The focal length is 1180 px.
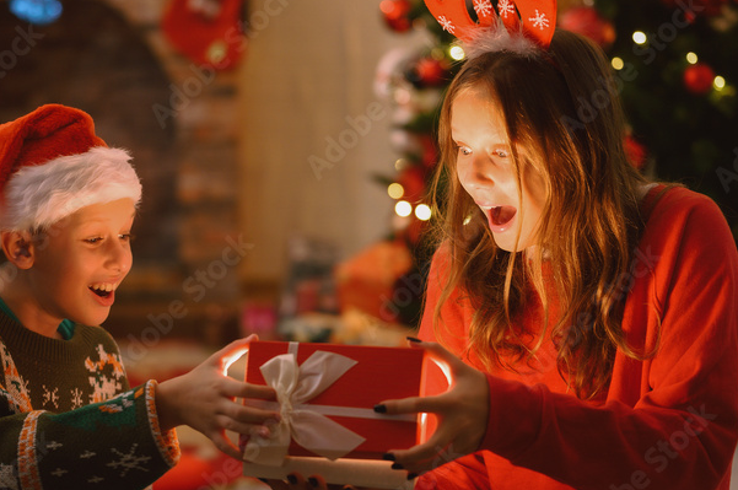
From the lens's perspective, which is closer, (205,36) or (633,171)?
(633,171)

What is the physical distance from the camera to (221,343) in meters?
4.35

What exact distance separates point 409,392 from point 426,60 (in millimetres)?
2148

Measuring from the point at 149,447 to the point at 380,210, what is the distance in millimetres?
3716

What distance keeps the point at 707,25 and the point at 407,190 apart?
920mm

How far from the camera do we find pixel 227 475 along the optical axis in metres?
2.90

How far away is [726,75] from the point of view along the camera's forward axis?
10.3 ft

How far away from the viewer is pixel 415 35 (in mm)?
4920

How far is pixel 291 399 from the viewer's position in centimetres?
132

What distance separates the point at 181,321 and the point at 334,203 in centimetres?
87

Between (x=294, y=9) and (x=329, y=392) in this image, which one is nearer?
(x=329, y=392)

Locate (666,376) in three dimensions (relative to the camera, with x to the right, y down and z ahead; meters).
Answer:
(0.35, 0.15, 1.41)

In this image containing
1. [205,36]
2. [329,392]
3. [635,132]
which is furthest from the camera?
[205,36]

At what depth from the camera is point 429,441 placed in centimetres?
126

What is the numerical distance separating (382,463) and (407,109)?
2.30 m

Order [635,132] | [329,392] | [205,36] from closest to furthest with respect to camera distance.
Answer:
[329,392], [635,132], [205,36]

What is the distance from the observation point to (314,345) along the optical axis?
1.34 meters

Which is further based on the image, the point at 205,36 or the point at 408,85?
the point at 205,36

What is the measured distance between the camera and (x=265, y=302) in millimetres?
4829

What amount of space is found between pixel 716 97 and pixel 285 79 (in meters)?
2.16

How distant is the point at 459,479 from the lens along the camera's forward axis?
161 cm

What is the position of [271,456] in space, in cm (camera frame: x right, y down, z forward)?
(-11, 24, 132)

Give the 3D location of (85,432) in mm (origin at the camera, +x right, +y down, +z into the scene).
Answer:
(-313, 207, 1278)
